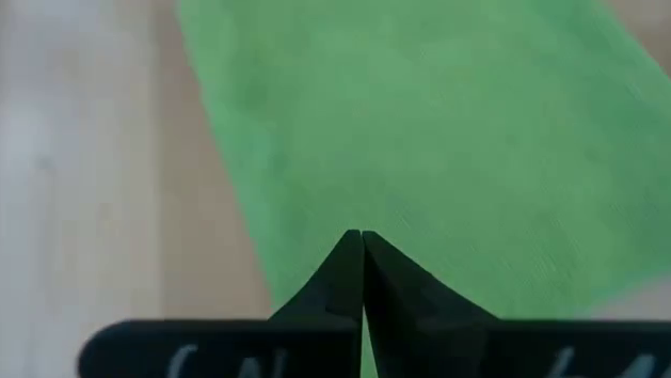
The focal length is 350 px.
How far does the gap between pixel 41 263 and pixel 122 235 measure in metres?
0.05

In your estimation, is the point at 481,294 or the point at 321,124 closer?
the point at 481,294

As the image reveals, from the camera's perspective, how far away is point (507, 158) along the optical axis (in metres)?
0.16

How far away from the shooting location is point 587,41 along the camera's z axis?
172 millimetres

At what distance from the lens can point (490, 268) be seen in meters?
0.15

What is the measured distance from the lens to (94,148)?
0.627ft

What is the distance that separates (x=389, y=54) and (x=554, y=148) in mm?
93

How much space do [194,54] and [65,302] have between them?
146 millimetres

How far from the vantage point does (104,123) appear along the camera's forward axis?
0.636ft

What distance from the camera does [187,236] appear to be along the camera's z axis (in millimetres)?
174

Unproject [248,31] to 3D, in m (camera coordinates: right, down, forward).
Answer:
(-0.049, -0.089, 0.196)

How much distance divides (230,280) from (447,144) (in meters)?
0.12

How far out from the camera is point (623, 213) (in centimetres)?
15.3

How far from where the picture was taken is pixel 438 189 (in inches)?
6.48

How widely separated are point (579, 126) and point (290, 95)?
142 mm

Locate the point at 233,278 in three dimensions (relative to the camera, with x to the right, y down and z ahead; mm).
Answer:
(-49, 43, 167)

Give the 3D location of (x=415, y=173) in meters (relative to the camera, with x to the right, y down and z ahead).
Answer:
(0.038, -0.007, 0.168)

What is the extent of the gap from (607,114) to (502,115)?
0.05 metres

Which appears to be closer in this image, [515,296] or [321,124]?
[515,296]

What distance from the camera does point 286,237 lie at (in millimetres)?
168

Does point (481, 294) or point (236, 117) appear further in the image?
point (236, 117)
